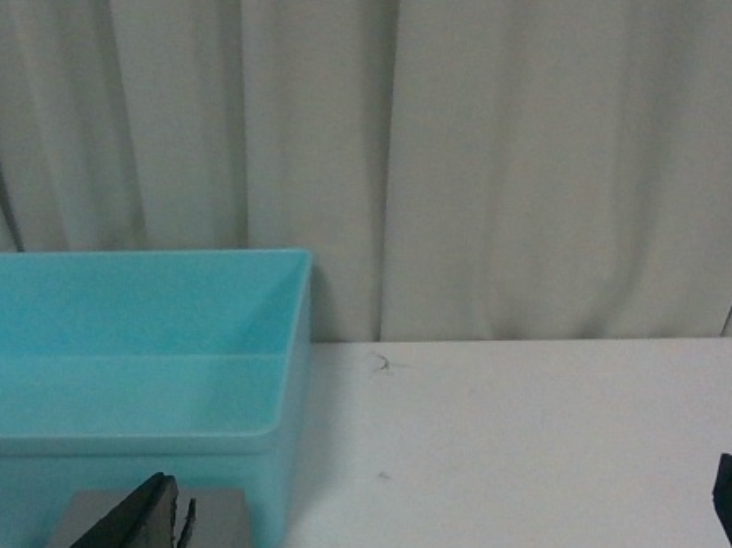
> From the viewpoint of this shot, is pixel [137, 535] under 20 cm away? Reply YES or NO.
YES
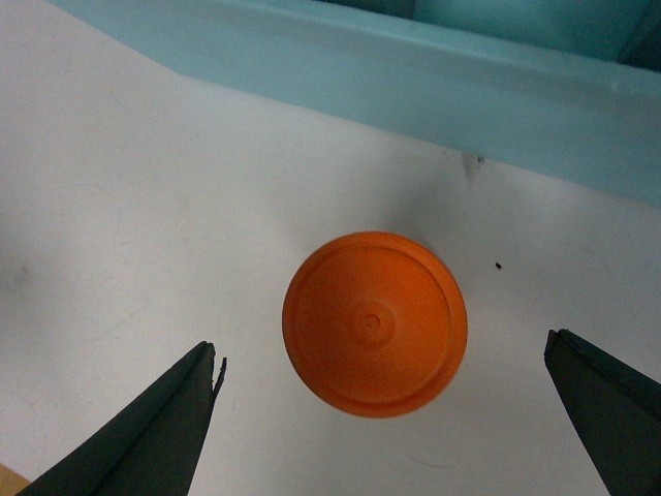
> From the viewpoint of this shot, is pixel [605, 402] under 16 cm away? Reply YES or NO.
YES
